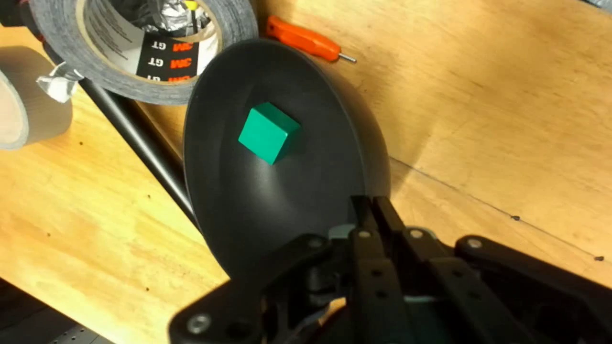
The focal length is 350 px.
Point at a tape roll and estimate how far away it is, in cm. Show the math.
Position in the image: (35, 117)
Endpoints: (35, 51), (35, 141)
Apparent size = 141 - 51 = 90 px
Physical size ≈ 9.0 cm
Distance = focal length · physical size / apparent size = 350 · 9.0 / 90 = 35.0 cm
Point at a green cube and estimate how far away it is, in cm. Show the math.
Position in the image: (270, 128)
Endpoints: (253, 152), (282, 111)
Apparent size = √((282 - 253)² + (152 - 111)²) = 50 px
Physical size ≈ 3.5 cm
Distance = focal length · physical size / apparent size = 350 · 3.5 / 50 = 24.5 cm
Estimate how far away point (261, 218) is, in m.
0.266
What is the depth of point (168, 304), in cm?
44.7
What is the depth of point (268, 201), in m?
0.268
